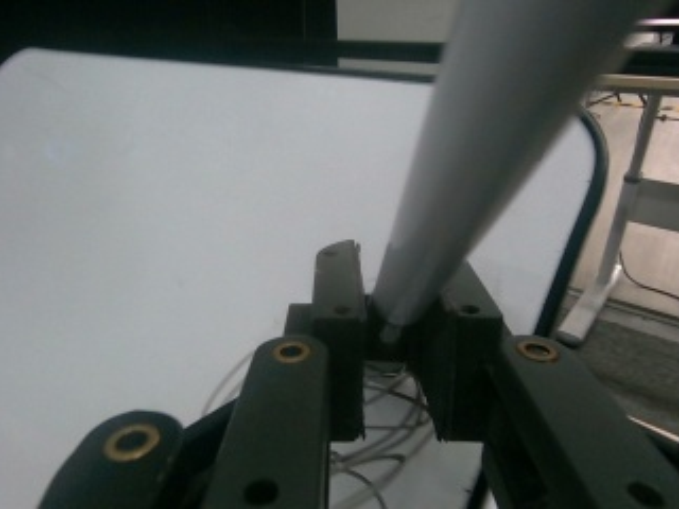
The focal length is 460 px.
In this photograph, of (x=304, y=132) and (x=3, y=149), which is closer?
(x=304, y=132)

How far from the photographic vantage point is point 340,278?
0.302 ft

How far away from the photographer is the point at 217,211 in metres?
0.177

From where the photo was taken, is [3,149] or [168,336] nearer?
[168,336]

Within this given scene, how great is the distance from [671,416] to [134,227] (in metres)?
1.297

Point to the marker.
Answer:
(491, 149)

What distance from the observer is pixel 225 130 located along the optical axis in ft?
0.644

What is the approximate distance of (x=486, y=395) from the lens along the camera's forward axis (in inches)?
3.03

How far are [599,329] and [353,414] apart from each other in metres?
1.484

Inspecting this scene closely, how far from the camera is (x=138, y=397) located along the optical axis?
0.153 meters

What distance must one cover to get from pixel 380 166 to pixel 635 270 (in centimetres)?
170.1

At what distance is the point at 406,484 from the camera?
0.103 m

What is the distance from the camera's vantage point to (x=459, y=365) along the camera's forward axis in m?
0.076

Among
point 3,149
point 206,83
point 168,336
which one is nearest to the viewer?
point 168,336

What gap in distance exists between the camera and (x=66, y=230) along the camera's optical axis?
0.216 metres

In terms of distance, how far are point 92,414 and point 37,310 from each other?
0.068 m

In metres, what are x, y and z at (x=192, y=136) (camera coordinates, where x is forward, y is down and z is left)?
(0.204, -0.052, 0.065)

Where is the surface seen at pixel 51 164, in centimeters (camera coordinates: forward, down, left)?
(24.7, -4.8, 15.4)
